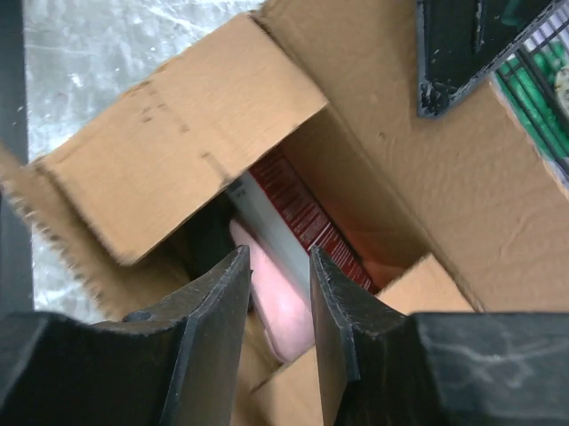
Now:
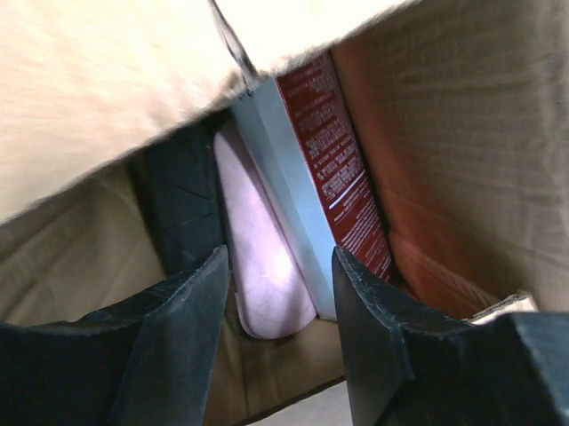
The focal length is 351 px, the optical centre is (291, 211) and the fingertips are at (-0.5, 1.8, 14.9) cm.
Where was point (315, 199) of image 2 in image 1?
[297, 245]
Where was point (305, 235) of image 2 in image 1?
[299, 272]
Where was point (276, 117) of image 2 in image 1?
[260, 205]
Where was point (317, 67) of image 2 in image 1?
[279, 168]
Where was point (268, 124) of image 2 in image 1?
[256, 210]
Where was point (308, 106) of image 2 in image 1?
[279, 191]
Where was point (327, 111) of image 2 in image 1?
[293, 192]
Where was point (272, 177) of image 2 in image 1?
[268, 241]
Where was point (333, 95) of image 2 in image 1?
[294, 182]
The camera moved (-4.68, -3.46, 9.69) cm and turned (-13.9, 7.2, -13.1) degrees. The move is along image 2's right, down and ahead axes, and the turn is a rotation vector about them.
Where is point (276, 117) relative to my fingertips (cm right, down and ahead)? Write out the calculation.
Match in image 1: (260, 205)
Lens distortion: small
With the camera's turn undone = (260, 205) rotated by (13.9, -7.2, 13.1) degrees = (225, 105)
Parallax in x = 225 - 276 = -51 px
Pixels from centre = 225 - 291 = -66 px
Depth = (focal length * move right - pixels from centre * move ahead) / parallax = (351 * (-4.68) - (-66) * 9.69) / (-51) = (-1642.68 - (-639.54)) / (-51) = -1003.14 / (-51) = 19.7 cm
Right of the camera = (x - centre x) * depth / focal length = (276 - 291) * 19.7 / 351 = -0.8 cm
Down from the camera = (y - centre y) * depth / focal length = (117 - 211) * 19.7 / 351 = -5.3 cm
Offset = (right, down, depth) - fingertips = (-0.8, -5.3, 19.7) - (-0.5, 1.8, 14.9) = (-0.3, -7.1, 4.8) cm
Between the fingers? no
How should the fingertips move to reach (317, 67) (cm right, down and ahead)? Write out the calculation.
Match in image 1: (279, 168)
Lens distortion: small
With the camera's turn undone = (279, 168) rotated by (13.9, -7.2, 13.1) degrees = (254, 70)
Parallax in x = 254 - 317 = -63 px
Pixels from centre = 254 - 291 = -37 px
Depth = (focal length * move right - pixels from centre * move ahead) / parallax = (351 * (-4.68) - (-37) * 9.69) / (-63) = (-1642.68 - (-358.53)) / (-63) = -1284.15 / (-63) = 20.4 cm
Right of the camera = (x - centre x) * depth / focal length = (317 - 291) * 20.4 / 351 = 1.5 cm
Down from the camera = (y - centre y) * depth / focal length = (67 - 211) * 20.4 / 351 = -8.4 cm
Offset = (right, down, depth) - fingertips = (1.5, -8.4, 20.4) - (-0.5, 1.8, 14.9) = (2.0, -10.2, 5.5) cm
Between the fingers? no
